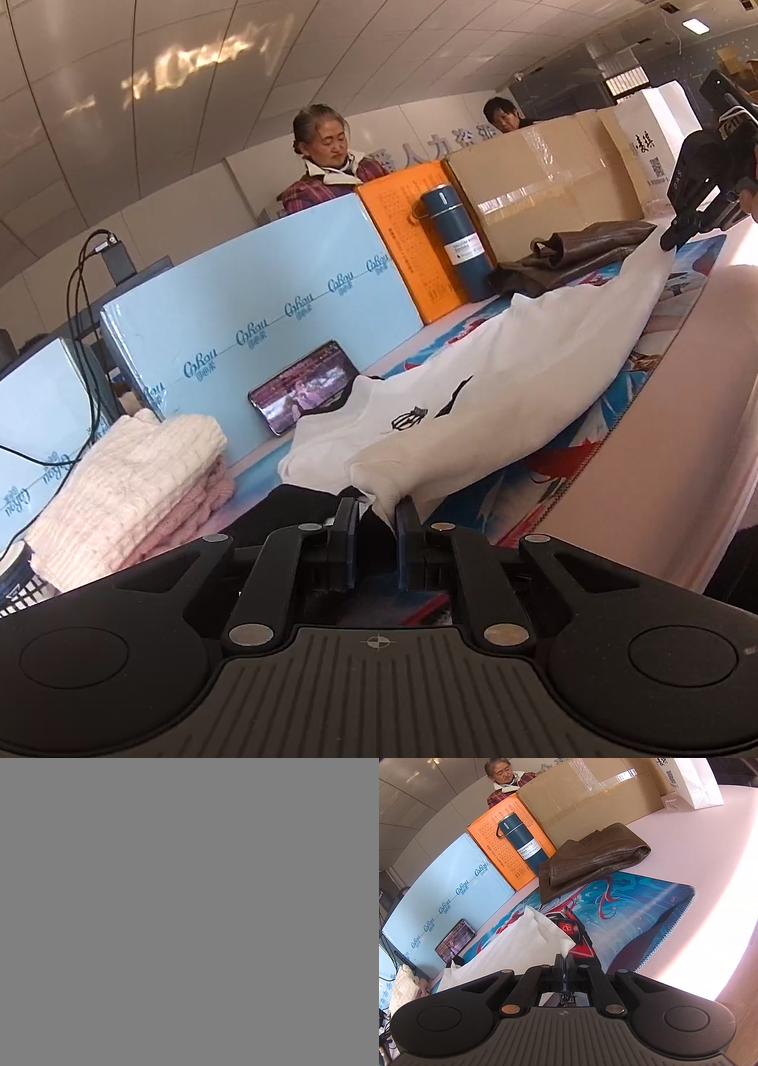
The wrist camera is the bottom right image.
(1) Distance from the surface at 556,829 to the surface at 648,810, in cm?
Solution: Roughly 32.7cm.
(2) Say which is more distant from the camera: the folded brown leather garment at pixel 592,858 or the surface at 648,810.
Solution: The surface at 648,810.
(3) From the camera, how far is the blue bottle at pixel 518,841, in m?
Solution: Roughly 0.472m.
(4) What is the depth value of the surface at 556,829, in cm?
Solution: Roughly 51.4cm.
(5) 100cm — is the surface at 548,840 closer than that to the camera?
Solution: Yes.
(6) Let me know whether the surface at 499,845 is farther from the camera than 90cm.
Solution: No.
